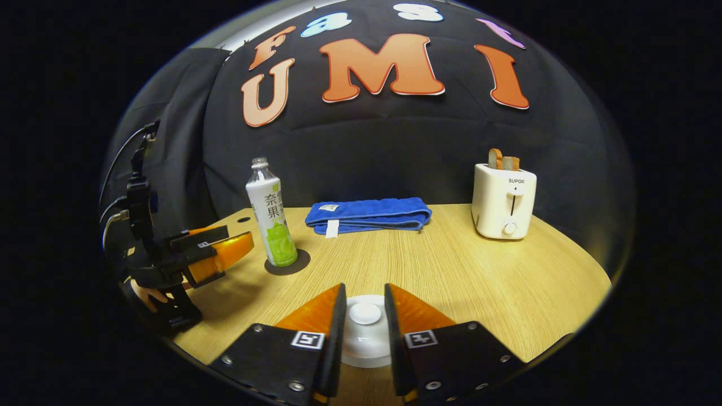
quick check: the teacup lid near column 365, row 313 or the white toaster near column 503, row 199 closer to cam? The teacup lid sits closer.
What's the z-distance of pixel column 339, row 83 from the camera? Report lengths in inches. Looks like 18.2 inches.
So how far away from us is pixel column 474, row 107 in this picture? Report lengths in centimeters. Roughly 41.1 centimeters from the viewpoint.
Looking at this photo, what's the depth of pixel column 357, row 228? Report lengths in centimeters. Its depth is about 47.9 centimeters.
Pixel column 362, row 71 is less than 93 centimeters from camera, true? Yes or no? yes
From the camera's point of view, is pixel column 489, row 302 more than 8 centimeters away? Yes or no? yes
